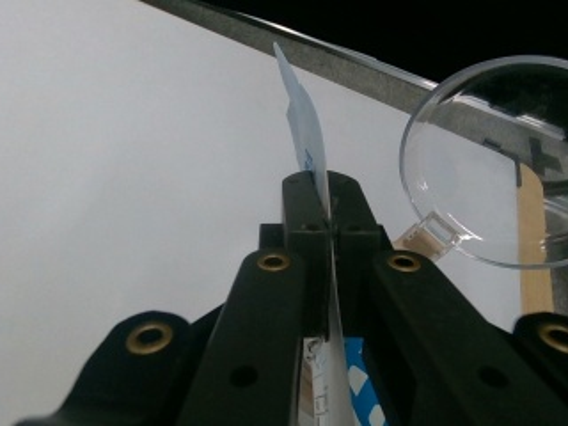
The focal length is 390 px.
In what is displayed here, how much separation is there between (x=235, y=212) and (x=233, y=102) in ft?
0.354

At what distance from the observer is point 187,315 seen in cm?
22.8

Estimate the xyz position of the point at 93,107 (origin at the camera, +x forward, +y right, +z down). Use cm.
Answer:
(28.9, -14.3, -7.9)

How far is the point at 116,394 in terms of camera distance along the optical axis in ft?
0.168

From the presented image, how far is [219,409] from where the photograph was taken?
1.86 inches

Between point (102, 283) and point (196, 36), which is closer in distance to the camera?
point (102, 283)

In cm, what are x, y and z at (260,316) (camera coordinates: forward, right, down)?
(6.4, -0.4, 1.7)

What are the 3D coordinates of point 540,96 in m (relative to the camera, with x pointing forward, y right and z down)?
(0.133, 0.090, -0.041)

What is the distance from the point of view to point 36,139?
0.869 ft

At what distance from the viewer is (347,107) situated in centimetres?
35.5

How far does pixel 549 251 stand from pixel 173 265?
197 millimetres

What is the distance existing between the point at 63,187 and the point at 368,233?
0.757 ft

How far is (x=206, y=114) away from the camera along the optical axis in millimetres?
312

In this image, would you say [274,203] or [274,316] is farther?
[274,203]

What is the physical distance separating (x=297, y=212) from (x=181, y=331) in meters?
0.046

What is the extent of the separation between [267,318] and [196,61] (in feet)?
1.067

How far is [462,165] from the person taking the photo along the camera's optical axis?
13.90 inches

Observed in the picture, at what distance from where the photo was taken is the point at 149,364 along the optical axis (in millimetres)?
56

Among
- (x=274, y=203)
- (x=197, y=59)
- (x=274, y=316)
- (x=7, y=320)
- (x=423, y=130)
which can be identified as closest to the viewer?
(x=274, y=316)

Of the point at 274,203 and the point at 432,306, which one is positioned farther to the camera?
the point at 274,203

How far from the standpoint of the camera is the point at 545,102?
0.438ft

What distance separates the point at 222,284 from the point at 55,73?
0.214 m

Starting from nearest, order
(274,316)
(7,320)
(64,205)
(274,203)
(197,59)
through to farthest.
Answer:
(274,316) < (7,320) < (64,205) < (274,203) < (197,59)
